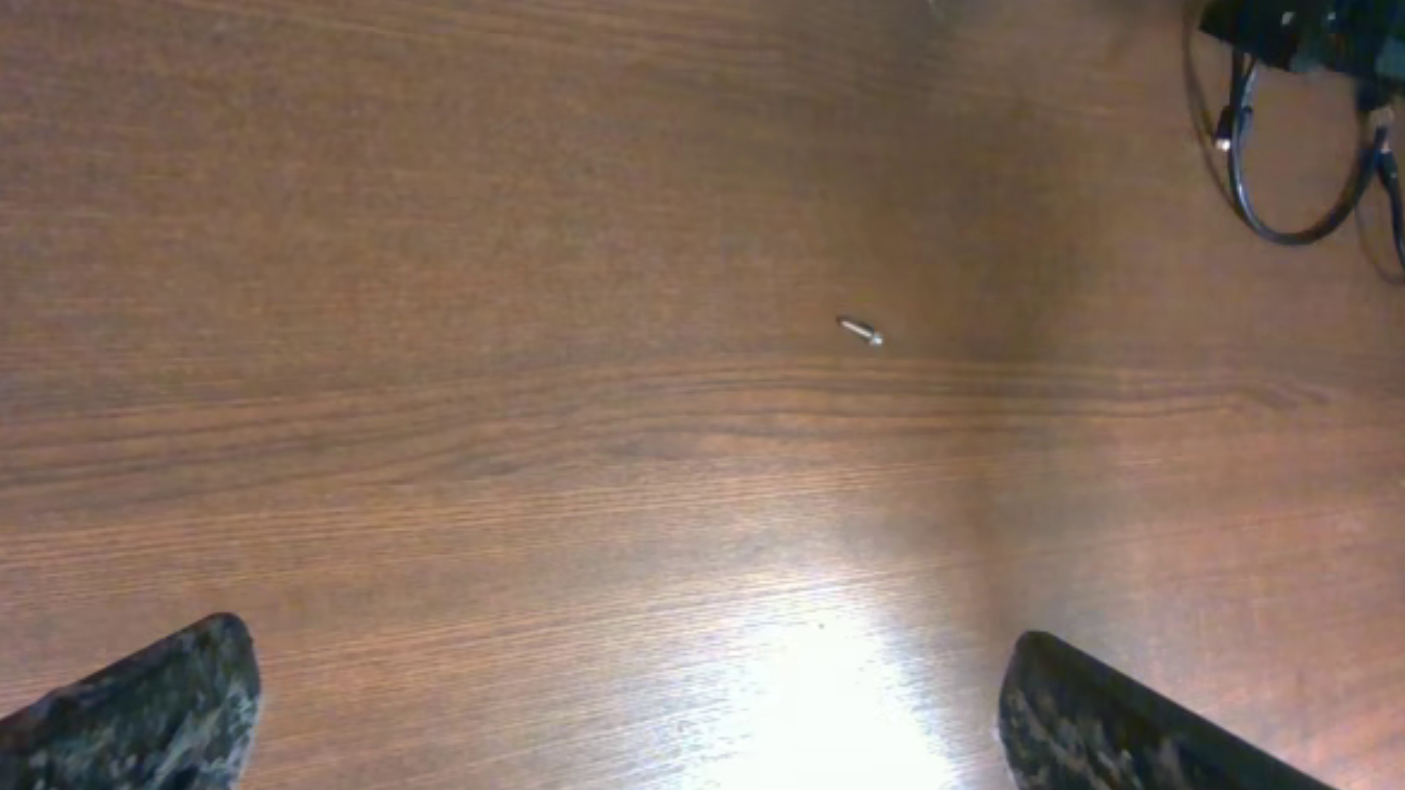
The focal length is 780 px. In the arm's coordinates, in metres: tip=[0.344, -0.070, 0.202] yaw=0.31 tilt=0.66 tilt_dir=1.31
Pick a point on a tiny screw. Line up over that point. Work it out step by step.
Tiny screw: at (853, 327)
Where the gripper would land: (423, 522)
Offset right in the picture ≈ 0.198 m
Offset up in the picture ≈ 0.087 m
Picture right, in the arm's axes = (cos(yaw), sin(yaw)) = (cos(0.31), sin(0.31)) = (0.952, 0.305)
Picture up, in the arm's axes = (-sin(yaw), cos(yaw)) = (-0.305, 0.952)
Move = offset right * picture right + offset up * picture up = 0.198 * (0.952, 0.305) + 0.087 * (-0.305, 0.952) = (0.162, 0.143) m
Goal = tip + move = (0.344, -0.070) + (0.162, 0.143) = (0.506, 0.073) m
Length of the move = sqrt(0.162^2 + 0.143^2) = 0.216 m
Lined up already (within 0.02 m)? 0.216 >= 0.02, so no
